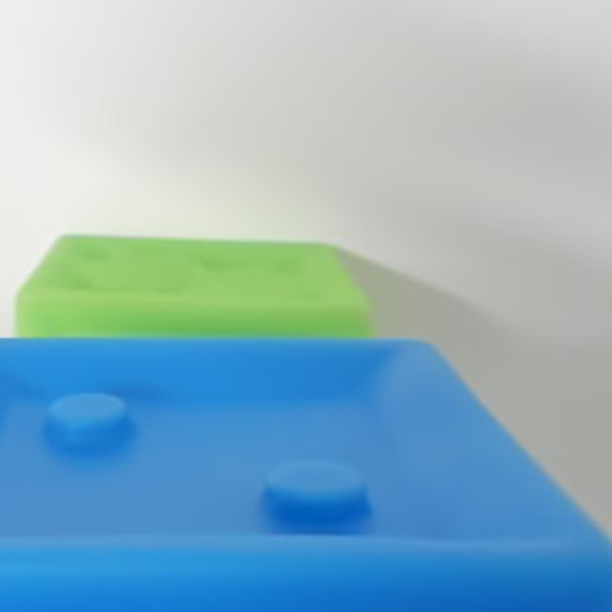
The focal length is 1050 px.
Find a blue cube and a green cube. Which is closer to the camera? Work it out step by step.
Blue cube: pixel (129, 594), depth ≈ 7.1 cm
Green cube: pixel (100, 285), depth ≈ 16.3 cm
Comparison: 7.1 < 16.3
Closer: blue cube
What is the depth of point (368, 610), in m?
0.07
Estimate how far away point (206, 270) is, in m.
0.18
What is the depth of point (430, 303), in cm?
20.7
